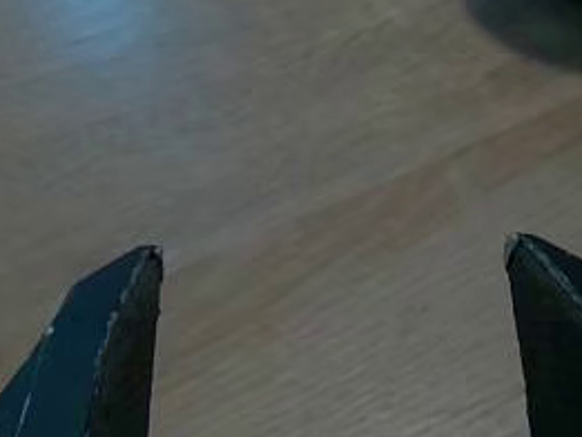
I'm wondering how far point (x=520, y=282) is from point (x=355, y=27). (Unit: cm) Format: JSON -> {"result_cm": 21.8}
I'm wondering how far point (x=101, y=23) is from point (x=76, y=357). (Unit: cm) Format: JSON -> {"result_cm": 25.7}
I'm wondering how far point (x=527, y=54) is from point (x=386, y=357). (Unit: cm) Format: JSON -> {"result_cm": 12.5}
